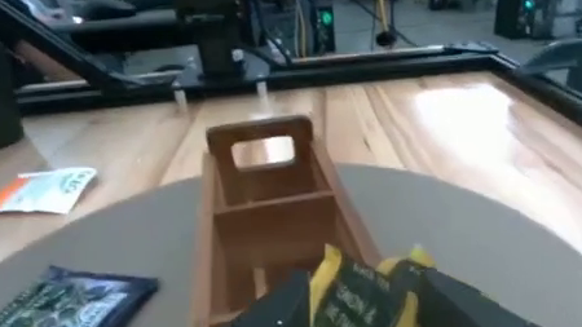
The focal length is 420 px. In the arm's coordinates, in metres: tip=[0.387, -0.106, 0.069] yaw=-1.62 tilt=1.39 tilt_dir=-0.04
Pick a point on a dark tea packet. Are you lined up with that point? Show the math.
Dark tea packet: pixel (65, 318)
Going straight down, the gripper lands at: (372, 299)
Offset right in the picture ≈ -0.155 m
Offset up in the picture ≈ 0.074 m, after correcting for the viewing angle (in raw pixels, the point is below the landing spot)
Picture right, in the arm's axes = (cos(yaw), sin(yaw)) = (cos(-1.62), sin(-1.62)) = (-0.049, -0.999)
Picture up, in the arm's axes = (-sin(yaw), cos(yaw)) = (0.999, -0.049)
Move = offset right * picture right + offset up * picture up = -0.155 * (-0.049, -0.999) + 0.074 * (0.999, -0.049) = (0.082, 0.151) m
Goal = tip + move = (0.387, -0.106) + (0.082, 0.151) = (0.469, 0.045) m
Length of the move = sqrt(0.082^2 + 0.151^2) = 0.172 m
Lined up (within 0.02 m)? 0.172 >= 0.02, so no
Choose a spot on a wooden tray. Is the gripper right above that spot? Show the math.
Wooden tray: pixel (277, 208)
Going straight down, the gripper lands at: (372, 299)
Offset right in the picture ≈ -0.040 m
Offset up in the picture ≈ 0.100 m
Picture right, in the arm's axes = (cos(yaw), sin(yaw)) = (cos(-1.62), sin(-1.62)) = (-0.049, -0.999)
Picture up, in the arm's axes = (-sin(yaw), cos(yaw)) = (0.999, -0.049)
Move = offset right * picture right + offset up * picture up = -0.040 * (-0.049, -0.999) + 0.100 * (0.999, -0.049) = (0.102, 0.035) m
Goal = tip + move = (0.387, -0.106) + (0.102, 0.035) = (0.489, -0.071) m
Length of the move = sqrt(0.102^2 + 0.035^2) = 0.108 m
Lined up (within 0.02 m)? 0.108 >= 0.02, so no
